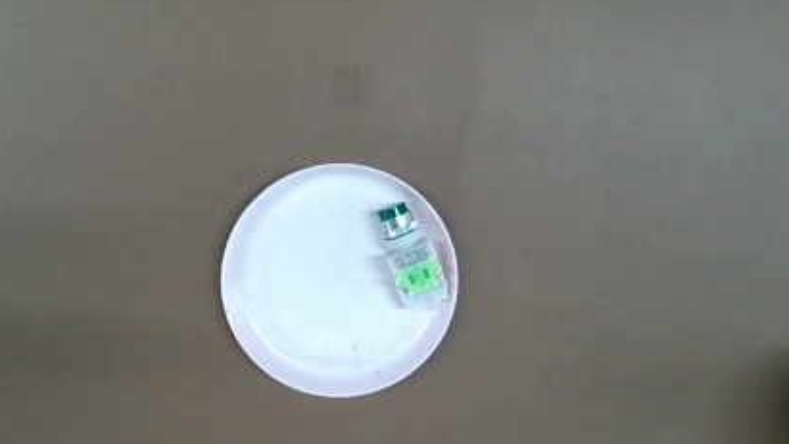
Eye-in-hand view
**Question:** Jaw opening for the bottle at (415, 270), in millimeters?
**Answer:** Probably around 36 millimeters.

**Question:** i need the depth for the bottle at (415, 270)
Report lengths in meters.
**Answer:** Roughly 0.564 meters from the viewpoint.

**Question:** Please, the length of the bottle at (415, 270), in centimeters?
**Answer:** 8.2 centimeters or so.

